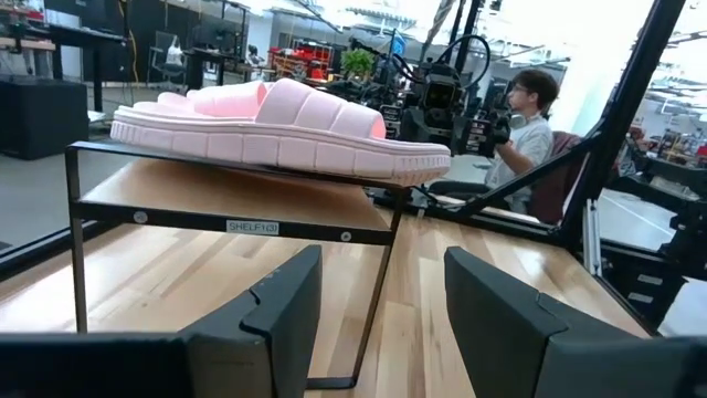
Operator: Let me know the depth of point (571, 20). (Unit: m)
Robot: 3.97
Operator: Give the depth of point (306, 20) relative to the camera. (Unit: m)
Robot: 4.67
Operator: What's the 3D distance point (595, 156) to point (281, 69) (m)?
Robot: 4.80
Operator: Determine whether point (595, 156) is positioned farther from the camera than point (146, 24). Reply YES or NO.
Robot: NO.
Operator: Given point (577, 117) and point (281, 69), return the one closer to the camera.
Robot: point (577, 117)
